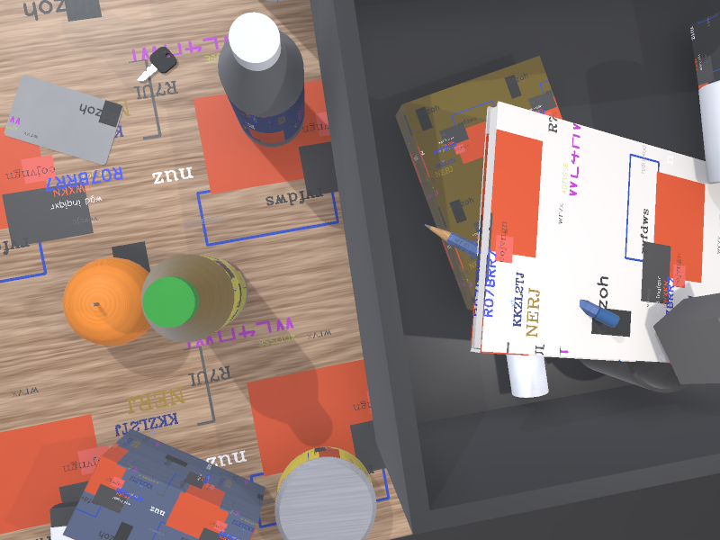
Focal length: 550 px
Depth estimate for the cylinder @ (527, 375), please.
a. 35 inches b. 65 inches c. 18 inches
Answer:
c
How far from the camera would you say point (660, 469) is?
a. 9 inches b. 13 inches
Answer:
b
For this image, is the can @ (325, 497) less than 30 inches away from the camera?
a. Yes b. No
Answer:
a
